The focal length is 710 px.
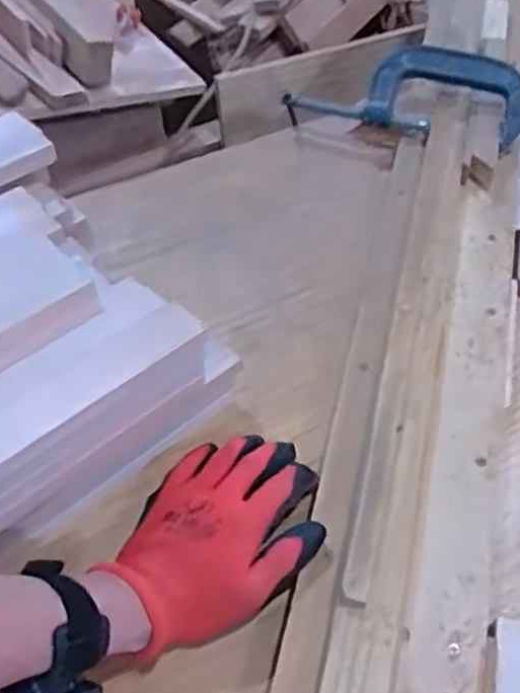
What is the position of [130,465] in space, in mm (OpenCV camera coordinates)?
(-97, 92, 537)

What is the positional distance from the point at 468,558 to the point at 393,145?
52.6 centimetres

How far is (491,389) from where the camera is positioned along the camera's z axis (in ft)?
1.93

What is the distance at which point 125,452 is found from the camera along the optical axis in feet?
1.71

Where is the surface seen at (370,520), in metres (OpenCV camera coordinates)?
(0.075, 0.119, 0.471)

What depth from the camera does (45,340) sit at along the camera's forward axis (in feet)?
1.62

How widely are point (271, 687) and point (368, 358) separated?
0.28 meters

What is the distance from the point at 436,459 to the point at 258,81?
2.908ft

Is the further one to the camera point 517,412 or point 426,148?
point 426,148

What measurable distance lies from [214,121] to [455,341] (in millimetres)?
797

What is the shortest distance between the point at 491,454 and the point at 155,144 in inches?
35.20

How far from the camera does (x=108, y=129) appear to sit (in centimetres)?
117.4

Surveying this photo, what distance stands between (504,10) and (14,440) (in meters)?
0.90

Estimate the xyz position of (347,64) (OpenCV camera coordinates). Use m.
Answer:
(0.151, -0.469, 1.266)

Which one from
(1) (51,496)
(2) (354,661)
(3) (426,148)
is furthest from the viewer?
(3) (426,148)

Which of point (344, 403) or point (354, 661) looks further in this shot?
point (344, 403)

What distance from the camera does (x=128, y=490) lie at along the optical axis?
54.3 cm

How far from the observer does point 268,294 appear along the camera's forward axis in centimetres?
69.3

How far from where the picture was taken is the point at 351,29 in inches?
56.89

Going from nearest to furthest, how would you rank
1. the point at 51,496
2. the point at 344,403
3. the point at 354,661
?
1. the point at 354,661
2. the point at 51,496
3. the point at 344,403

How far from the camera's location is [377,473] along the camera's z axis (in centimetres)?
49.7

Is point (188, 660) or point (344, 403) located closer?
point (188, 660)

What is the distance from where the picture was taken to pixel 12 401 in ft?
1.53
